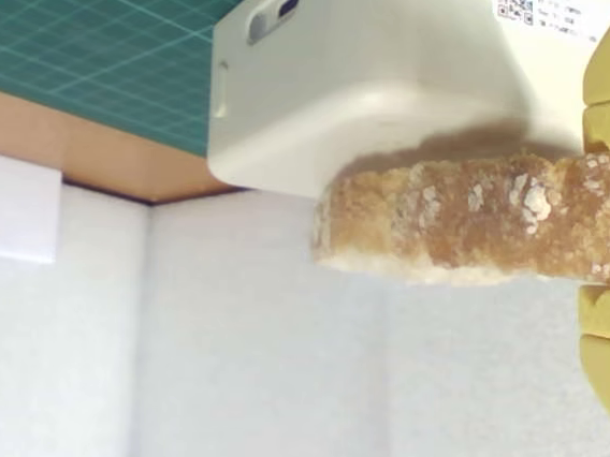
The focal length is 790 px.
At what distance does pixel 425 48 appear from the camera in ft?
0.790

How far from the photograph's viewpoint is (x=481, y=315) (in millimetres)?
455

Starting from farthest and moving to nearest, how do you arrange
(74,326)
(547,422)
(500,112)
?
(74,326), (547,422), (500,112)

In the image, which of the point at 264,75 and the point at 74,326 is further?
the point at 74,326

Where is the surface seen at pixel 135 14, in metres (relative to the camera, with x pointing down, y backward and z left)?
(-0.086, -0.310, 0.066)

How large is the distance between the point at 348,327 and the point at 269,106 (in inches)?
10.20

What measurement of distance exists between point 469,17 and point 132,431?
1.487ft

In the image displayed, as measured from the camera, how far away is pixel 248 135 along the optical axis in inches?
11.14

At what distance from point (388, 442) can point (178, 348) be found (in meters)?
0.185

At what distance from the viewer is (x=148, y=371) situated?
0.608 meters

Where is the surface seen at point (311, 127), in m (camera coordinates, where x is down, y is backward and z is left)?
(-0.032, -0.257, -0.003)

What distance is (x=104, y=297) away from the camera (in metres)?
0.595

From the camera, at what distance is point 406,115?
24.4 cm

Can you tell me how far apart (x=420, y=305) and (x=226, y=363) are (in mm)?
157

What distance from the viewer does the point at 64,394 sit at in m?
0.557

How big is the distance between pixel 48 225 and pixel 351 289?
0.713 ft

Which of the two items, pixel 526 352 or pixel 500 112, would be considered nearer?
pixel 500 112

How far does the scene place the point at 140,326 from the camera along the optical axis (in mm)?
620

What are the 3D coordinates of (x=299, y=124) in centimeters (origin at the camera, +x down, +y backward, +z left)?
(-3.3, -25.9, 0.2)

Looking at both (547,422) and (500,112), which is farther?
(547,422)

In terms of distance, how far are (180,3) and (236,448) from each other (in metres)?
0.342

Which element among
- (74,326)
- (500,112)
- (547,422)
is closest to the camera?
(500,112)

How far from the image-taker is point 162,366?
1.972 ft
